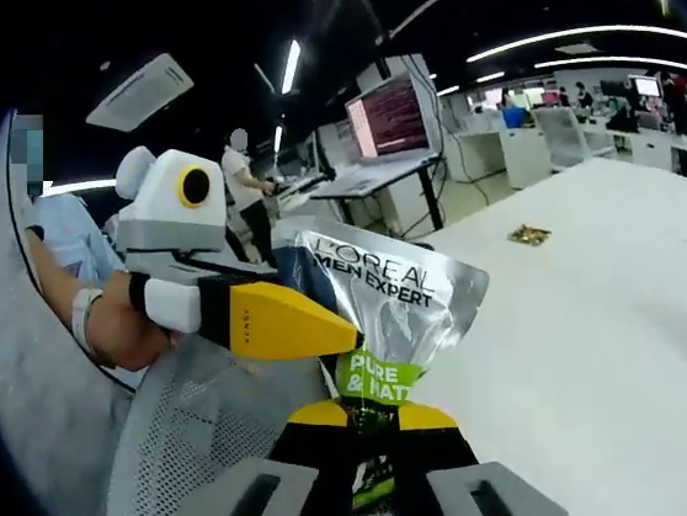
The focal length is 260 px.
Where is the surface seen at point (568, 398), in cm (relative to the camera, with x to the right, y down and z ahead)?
(17.6, 10.9, 12.5)

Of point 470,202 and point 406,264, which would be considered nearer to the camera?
point 406,264

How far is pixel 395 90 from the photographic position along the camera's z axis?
1.880 ft

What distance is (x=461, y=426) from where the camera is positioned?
6.24 inches

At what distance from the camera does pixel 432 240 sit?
1.563 feet

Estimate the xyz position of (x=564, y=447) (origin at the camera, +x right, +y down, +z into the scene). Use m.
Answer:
(0.153, 0.132, 0.094)

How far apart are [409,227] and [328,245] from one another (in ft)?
6.47

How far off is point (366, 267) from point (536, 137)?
104.18 inches

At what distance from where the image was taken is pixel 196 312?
0.312ft

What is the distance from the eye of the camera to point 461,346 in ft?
0.76

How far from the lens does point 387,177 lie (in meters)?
0.57

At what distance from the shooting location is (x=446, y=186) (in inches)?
135.07

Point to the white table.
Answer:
(601,317)

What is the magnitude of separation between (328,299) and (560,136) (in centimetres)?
202.1

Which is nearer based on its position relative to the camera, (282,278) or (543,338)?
(282,278)

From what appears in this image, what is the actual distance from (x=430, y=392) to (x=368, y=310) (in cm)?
15.9

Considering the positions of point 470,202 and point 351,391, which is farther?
point 470,202

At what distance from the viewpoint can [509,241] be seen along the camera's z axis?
1.191 feet
